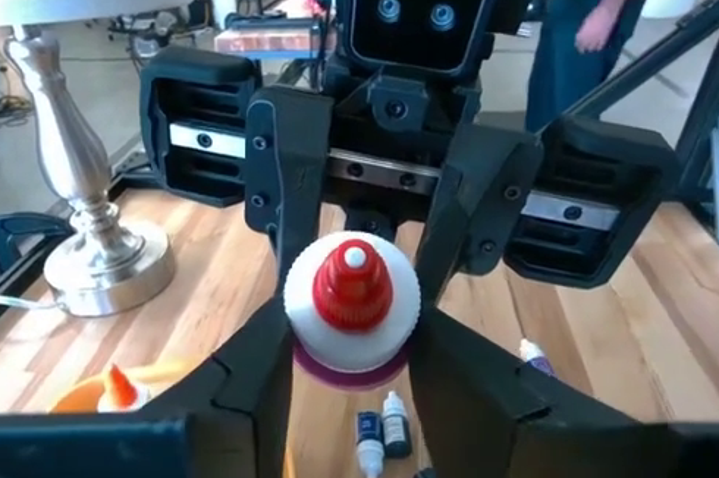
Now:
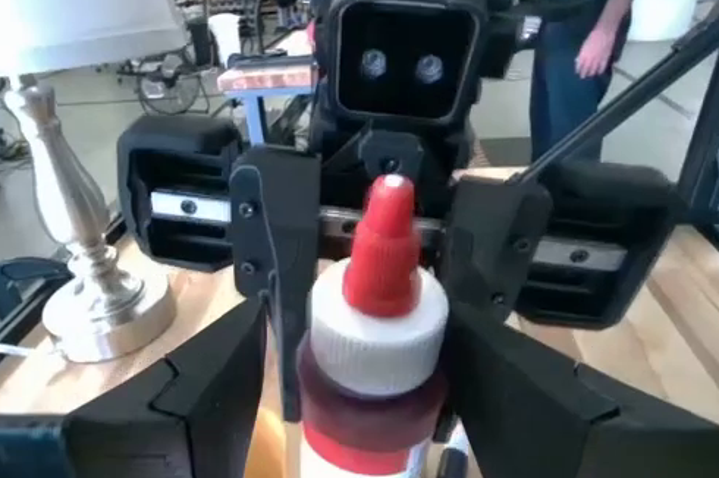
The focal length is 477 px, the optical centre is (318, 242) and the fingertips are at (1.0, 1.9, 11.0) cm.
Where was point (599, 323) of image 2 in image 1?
[587, 282]
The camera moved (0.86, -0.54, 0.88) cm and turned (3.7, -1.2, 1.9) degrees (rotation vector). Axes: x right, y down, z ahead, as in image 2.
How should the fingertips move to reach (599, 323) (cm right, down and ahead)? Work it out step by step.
In image 1: (587, 282)
Lens distortion: small
Corrected for the turn = (587, 282) rotated by (-3.7, 1.2, -1.9) degrees = (604, 305)
Parallax in y = 305 - 323 = -18 px
Pixels from centre = 305 - 242 = 63 px
Depth = (focal length * move down - pixels from centre * move ahead) / parallax = (477 * (-0.54) - 63 * 0.88) / (-18) = (-257.58 - 55.44) / (-18) = -313.02 / (-18) = 17.4 cm
Right of the camera ≈ 10.4 cm
Down from the camera ≈ 3.0 cm
Offset = (right, down, depth) - fingertips = (10.4, 3.0, 17.4) - (1.0, 1.9, 11.0) = (9.4, 1.1, 6.4) cm
Is that point where the fingertips would close? no
